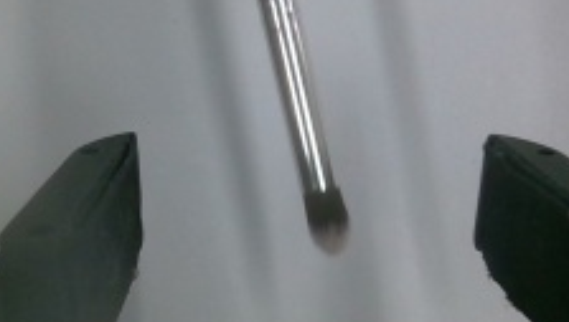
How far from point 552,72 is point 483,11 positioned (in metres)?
0.027

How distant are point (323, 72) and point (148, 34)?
53 millimetres

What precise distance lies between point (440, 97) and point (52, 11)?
0.119 meters

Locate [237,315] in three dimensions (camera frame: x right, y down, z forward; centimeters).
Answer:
(-1.4, 4.5, 16.2)

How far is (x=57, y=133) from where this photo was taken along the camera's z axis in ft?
0.526

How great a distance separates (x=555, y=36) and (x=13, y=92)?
162 millimetres

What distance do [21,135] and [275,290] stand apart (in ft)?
0.288

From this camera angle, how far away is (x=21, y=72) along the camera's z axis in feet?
0.526

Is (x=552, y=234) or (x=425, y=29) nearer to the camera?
(x=552, y=234)

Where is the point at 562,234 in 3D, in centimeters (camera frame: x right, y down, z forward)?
(3.8, 1.0, 7.7)

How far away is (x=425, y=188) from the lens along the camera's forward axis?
16.4cm

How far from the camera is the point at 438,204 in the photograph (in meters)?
0.164

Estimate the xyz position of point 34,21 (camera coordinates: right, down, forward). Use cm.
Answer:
(-7.5, -4.2, 16.1)

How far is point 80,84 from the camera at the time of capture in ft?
0.528

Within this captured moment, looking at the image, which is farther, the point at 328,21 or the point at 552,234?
the point at 328,21

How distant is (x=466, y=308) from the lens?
164 millimetres

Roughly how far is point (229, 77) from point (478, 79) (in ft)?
0.241

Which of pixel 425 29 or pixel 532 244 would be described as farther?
pixel 425 29

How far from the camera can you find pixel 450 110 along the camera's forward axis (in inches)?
6.47

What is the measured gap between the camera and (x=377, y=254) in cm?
16.3

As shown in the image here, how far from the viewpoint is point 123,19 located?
0.530 feet
